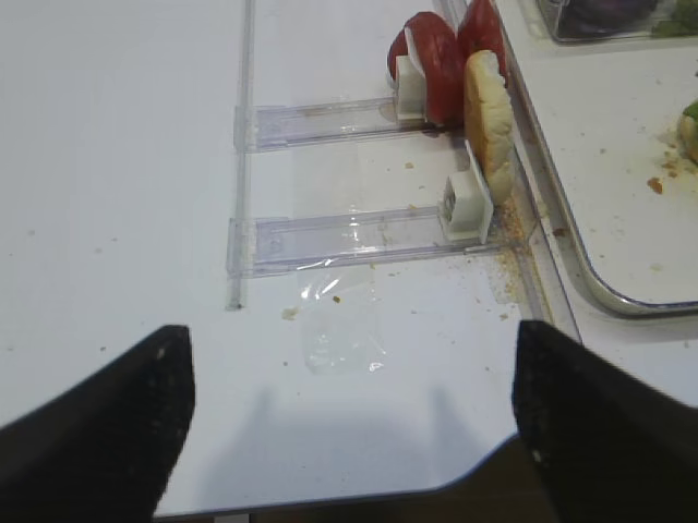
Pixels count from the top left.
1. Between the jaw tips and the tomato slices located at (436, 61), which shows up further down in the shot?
The jaw tips are further down in the shot.
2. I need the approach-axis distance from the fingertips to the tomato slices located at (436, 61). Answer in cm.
The approach-axis offset between the TCP and the tomato slices located at (436, 61) is 24.6 cm.
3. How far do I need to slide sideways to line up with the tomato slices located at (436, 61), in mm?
The arm's lateral step to align the jaws with the tomato slices located at (436, 61) is 55 mm right.
